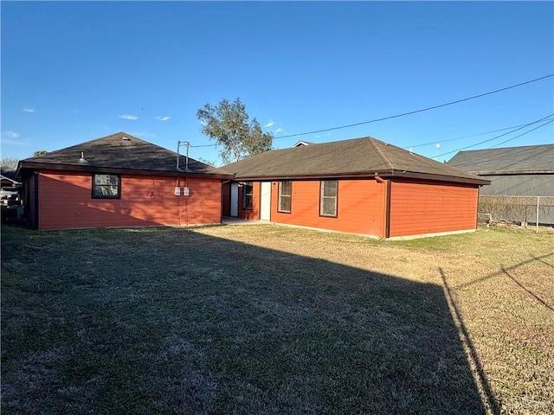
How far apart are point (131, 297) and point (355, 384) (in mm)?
2997

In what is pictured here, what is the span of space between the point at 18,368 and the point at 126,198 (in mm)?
10452

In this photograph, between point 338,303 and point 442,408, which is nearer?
point 442,408

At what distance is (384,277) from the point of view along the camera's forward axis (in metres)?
5.72

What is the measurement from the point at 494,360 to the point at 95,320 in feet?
12.5

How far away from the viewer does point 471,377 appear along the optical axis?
2594mm

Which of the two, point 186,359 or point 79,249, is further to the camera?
point 79,249

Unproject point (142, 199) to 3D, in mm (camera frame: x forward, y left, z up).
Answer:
(12500, 5058, 309)

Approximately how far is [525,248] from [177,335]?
10.3 m

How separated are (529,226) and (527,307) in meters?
15.4

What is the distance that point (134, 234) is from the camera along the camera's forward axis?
1038cm

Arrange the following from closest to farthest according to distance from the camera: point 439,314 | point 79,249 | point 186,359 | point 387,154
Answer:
point 186,359 → point 439,314 → point 79,249 → point 387,154

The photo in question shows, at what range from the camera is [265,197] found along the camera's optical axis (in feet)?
51.7

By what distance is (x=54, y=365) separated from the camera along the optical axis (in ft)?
8.32

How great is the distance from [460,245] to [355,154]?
16.9ft

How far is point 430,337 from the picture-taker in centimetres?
330

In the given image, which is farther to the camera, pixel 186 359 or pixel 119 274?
pixel 119 274

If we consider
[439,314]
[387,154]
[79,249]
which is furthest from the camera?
[387,154]

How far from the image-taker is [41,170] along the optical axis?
35.1 ft

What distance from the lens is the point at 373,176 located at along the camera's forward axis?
35.2ft

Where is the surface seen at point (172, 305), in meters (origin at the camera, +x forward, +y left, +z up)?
(3.96, 1.24, -1.17)

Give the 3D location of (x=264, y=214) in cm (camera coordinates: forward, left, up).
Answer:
(1578, 60, -35)

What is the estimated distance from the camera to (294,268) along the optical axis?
6188 millimetres
